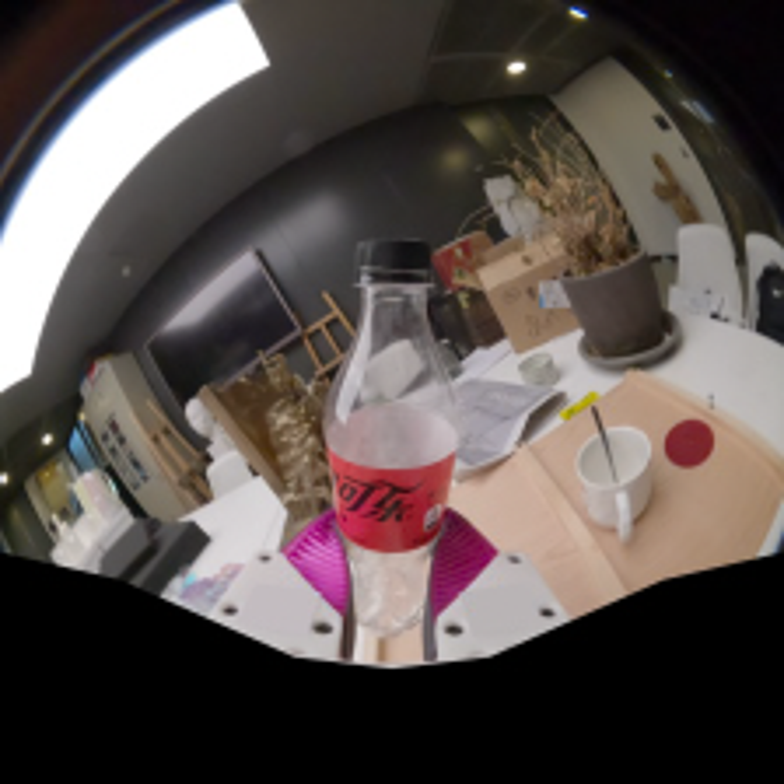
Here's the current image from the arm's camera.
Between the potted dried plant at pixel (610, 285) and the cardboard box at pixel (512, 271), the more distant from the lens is the cardboard box.
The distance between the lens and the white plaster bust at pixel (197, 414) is 222.2 centimetres.
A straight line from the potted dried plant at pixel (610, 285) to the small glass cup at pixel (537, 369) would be 24.3 centimetres long.
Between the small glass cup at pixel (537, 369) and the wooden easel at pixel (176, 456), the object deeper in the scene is the wooden easel.
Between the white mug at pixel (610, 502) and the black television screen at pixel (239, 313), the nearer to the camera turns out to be the white mug.
